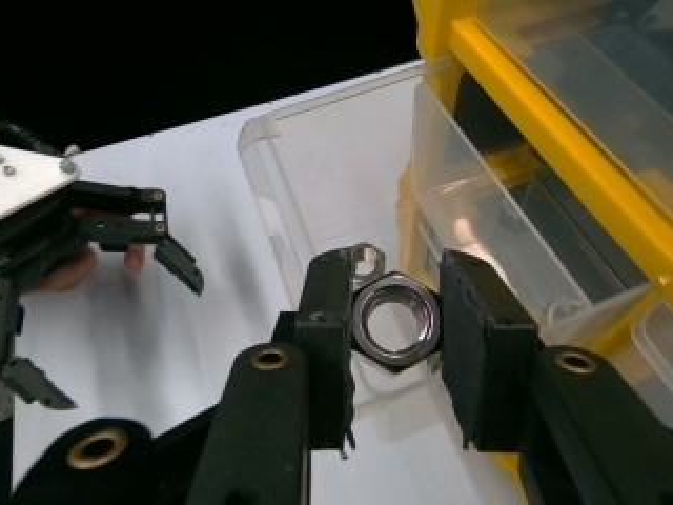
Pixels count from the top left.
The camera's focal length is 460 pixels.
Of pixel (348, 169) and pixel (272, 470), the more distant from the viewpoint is pixel (348, 169).
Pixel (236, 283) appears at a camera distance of 36.9 cm.
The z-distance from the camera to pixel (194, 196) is 42.0 cm.
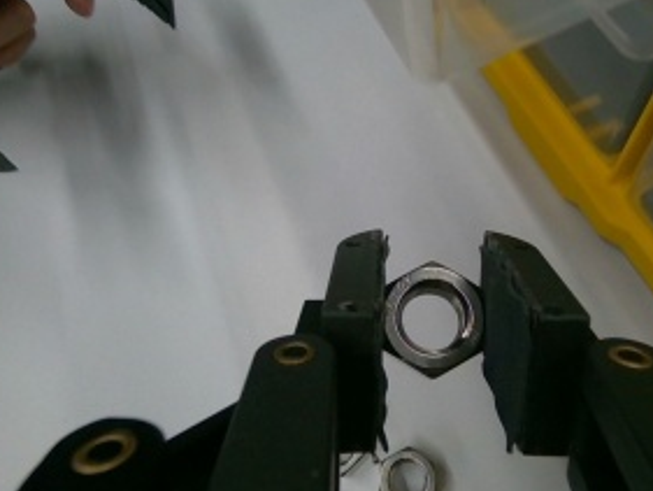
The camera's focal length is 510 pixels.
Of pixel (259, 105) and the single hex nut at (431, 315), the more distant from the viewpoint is pixel (259, 105).
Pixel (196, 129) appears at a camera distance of 29.4 cm.
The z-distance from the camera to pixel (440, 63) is 11.1 cm.
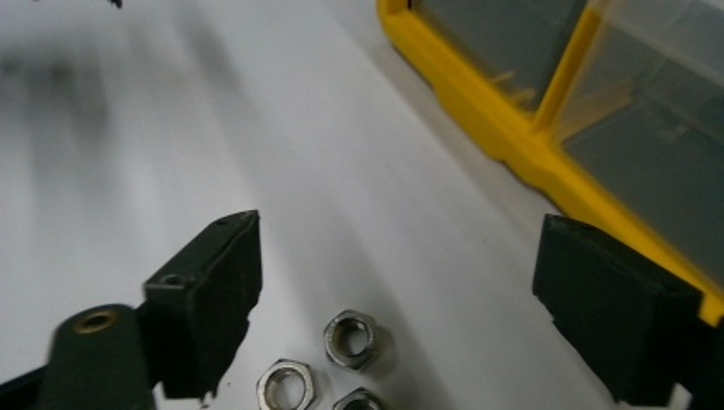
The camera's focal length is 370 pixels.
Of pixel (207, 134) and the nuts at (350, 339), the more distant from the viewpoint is pixel (207, 134).
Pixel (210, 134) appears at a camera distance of 22.6 cm.
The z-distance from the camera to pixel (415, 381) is 14.5 cm.
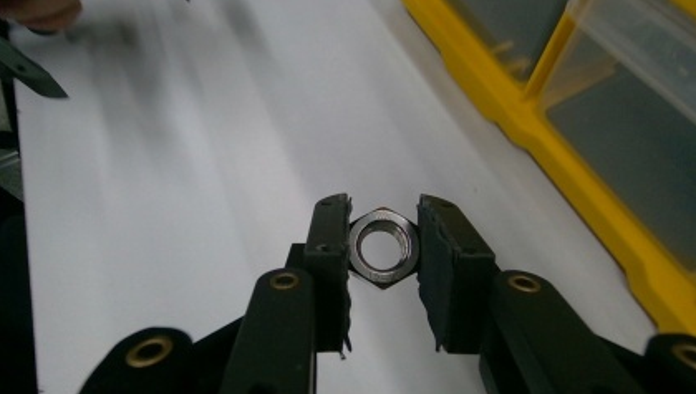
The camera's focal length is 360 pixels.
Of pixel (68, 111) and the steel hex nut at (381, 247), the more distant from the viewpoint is pixel (68, 111).
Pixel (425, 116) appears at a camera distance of 23.3 cm.
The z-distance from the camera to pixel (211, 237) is 21.6 cm.
